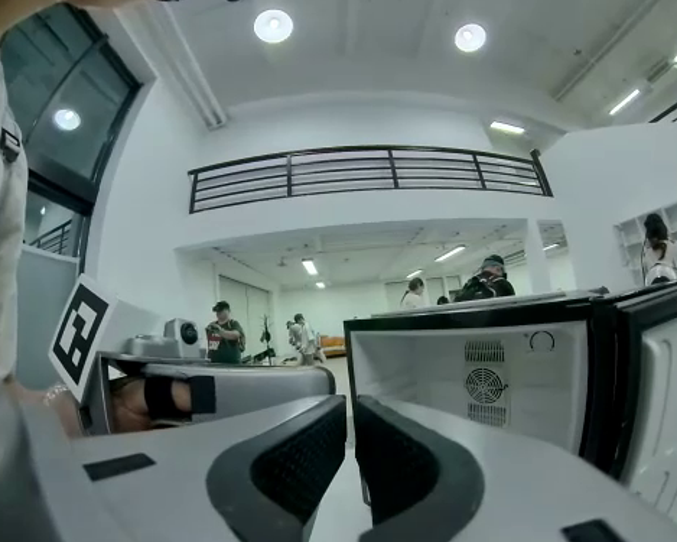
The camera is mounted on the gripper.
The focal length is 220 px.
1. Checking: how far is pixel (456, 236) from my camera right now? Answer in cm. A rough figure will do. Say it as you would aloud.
three hundred ninety-four centimetres
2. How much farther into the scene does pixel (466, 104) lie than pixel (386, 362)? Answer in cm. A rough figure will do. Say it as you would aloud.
two hundred eighty-three centimetres
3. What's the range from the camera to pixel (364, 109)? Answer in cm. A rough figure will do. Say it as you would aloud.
three hundred thirty-seven centimetres
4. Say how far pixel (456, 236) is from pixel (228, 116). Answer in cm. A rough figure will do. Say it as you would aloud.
four hundred eighty-three centimetres
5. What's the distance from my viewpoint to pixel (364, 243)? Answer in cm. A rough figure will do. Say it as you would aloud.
three hundred ninety centimetres
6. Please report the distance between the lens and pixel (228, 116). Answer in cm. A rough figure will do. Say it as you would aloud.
three hundred forty centimetres
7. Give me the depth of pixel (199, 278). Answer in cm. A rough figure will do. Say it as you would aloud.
three hundred twenty-eight centimetres
